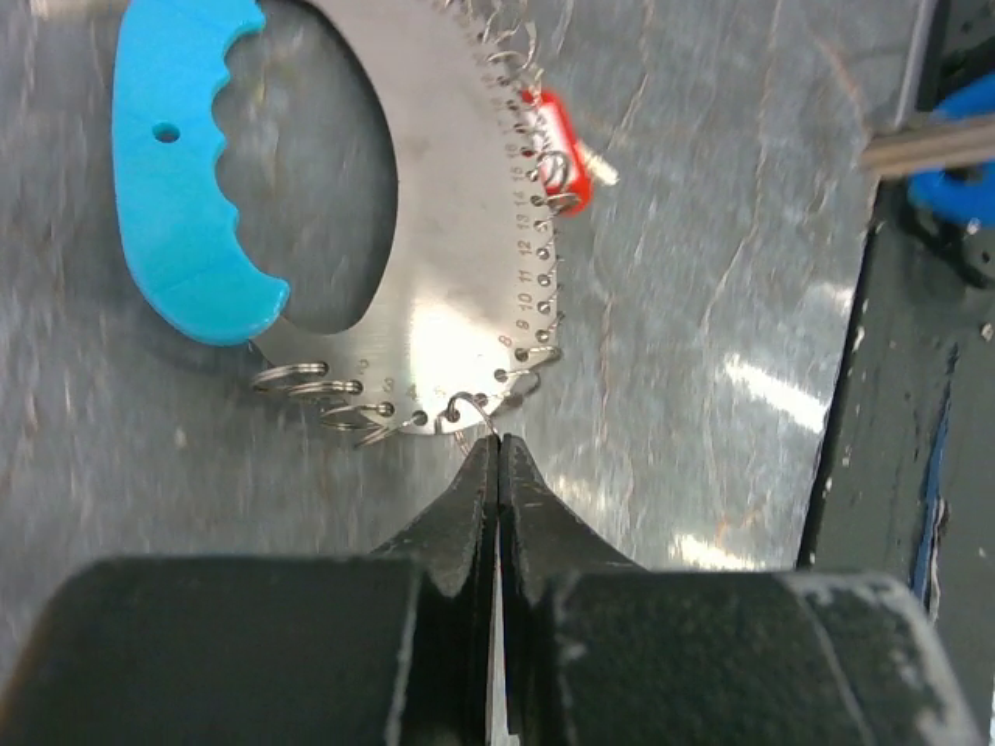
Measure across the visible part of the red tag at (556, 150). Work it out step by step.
Real span ≈ 4.2 cm
Edges: (539, 98), (576, 212)
Apparent span = √((576 − 539)² + (212 − 98)²) = 120 px
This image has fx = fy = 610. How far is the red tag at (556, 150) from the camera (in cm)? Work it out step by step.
Distance from the camera = focal length × real span ÷ apparent span = 610 × 4.2 ÷ 120 = 21.4 cm
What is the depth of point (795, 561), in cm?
23.9
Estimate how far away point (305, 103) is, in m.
0.192
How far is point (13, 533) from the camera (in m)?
0.144
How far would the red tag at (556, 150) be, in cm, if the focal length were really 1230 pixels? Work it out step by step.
Distance from the camera = focal length × real span ÷ apparent span = 1230 × 4.2 ÷ 120 = 43.0 cm
